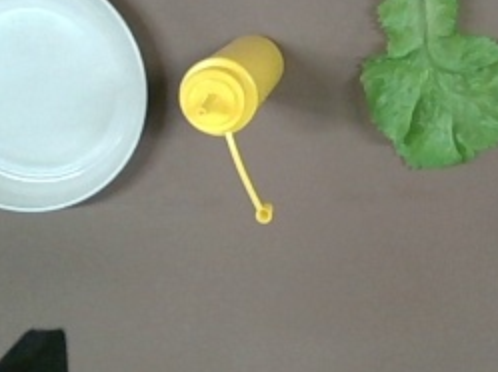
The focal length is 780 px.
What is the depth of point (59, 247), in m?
0.636
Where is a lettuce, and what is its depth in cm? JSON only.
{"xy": [441, 79], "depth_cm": 58.0}
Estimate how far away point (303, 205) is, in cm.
62.1
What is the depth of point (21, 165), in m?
0.617
